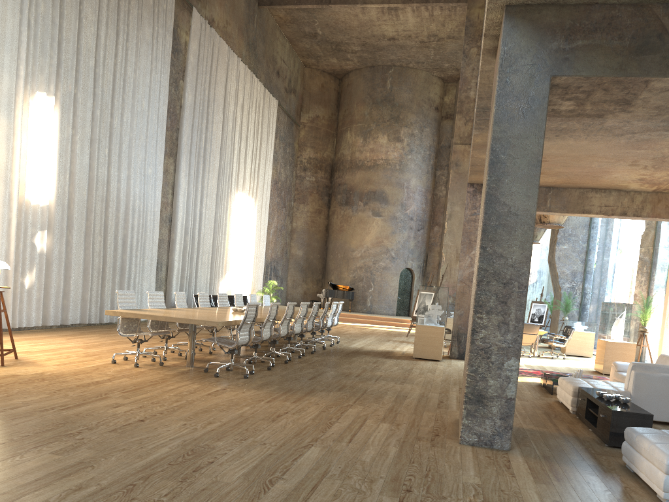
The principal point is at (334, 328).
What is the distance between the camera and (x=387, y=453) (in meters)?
4.68

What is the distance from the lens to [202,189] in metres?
17.4

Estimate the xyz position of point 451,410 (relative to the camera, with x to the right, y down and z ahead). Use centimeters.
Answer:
(137, 96, 673)

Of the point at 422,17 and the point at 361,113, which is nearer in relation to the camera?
the point at 422,17

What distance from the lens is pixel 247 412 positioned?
18.7 ft

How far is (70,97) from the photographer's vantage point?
11328 millimetres

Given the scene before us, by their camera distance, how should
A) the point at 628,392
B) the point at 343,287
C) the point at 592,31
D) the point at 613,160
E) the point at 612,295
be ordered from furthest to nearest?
1. the point at 612,295
2. the point at 343,287
3. the point at 613,160
4. the point at 628,392
5. the point at 592,31

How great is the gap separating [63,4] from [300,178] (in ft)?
55.2

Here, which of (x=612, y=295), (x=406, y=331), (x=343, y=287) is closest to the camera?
(x=406, y=331)

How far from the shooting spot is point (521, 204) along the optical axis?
4.99 metres

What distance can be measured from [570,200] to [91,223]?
1019 cm

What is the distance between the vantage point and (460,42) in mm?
22979

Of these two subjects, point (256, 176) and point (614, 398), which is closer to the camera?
point (614, 398)

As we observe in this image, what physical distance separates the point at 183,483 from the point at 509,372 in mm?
2955

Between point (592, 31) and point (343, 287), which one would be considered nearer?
point (592, 31)

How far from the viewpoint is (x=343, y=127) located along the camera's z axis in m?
27.4

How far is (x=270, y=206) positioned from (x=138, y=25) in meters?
11.1

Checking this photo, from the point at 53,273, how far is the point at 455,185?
1300 centimetres

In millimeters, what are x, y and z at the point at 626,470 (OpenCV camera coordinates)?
(2448, 1185, 4807)

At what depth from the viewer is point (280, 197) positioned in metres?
25.3

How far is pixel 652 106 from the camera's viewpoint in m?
5.40

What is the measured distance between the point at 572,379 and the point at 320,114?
22.8 m

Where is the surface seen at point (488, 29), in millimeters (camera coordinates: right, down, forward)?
(1450, -2816, 5411)
